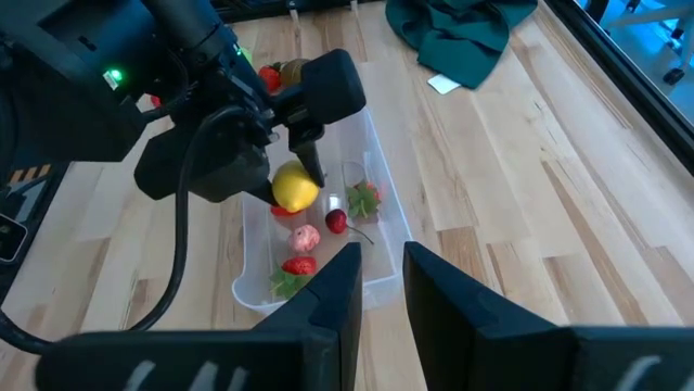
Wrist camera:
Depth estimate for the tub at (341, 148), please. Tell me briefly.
Depth: 43.7 cm.
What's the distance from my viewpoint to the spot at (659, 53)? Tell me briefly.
196.3 cm from the camera.
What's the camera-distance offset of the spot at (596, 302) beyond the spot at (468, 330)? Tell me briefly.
Around 24.9 cm, I think.
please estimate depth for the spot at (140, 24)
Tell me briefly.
Somewhere near 16.7 cm.
